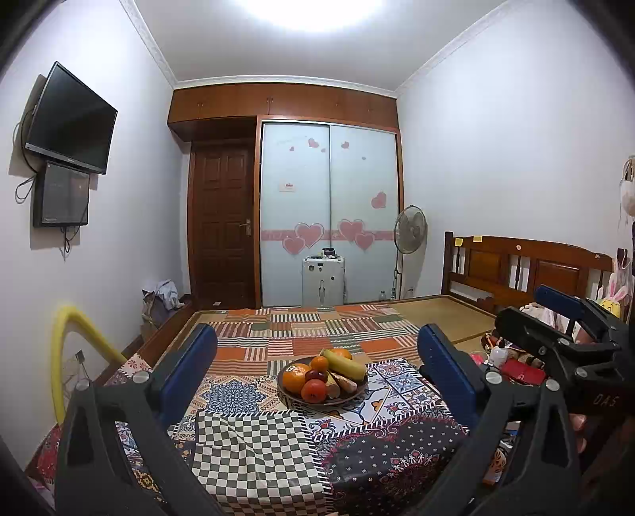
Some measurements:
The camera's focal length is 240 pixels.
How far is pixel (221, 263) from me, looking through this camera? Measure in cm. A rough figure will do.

285 centimeters

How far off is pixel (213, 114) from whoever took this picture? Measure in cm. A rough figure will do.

204 centimeters

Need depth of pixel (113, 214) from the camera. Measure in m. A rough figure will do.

1.23 meters

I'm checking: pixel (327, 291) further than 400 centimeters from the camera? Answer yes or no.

No

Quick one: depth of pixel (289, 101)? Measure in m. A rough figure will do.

2.17 meters

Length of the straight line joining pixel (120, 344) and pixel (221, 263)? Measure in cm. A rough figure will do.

174 centimeters

